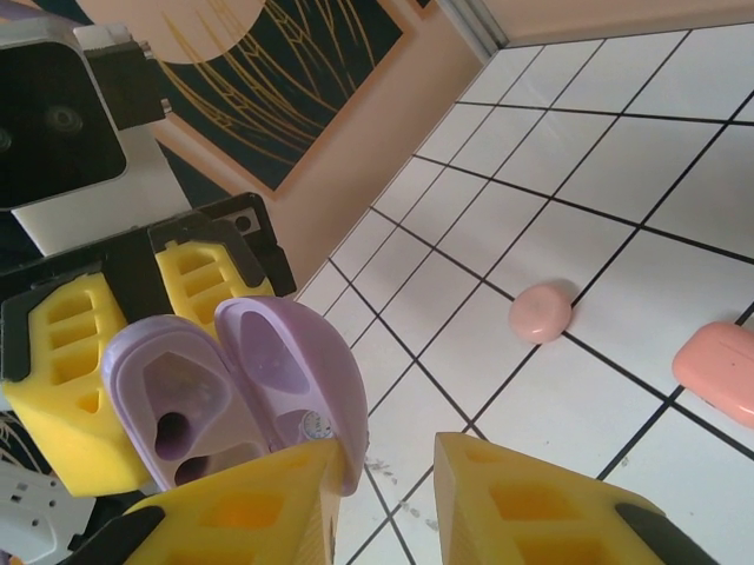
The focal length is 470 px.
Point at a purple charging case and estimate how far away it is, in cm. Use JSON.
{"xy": [203, 405], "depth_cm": 8.9}
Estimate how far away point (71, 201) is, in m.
0.150
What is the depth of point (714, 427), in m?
0.251
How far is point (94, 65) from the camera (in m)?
0.135
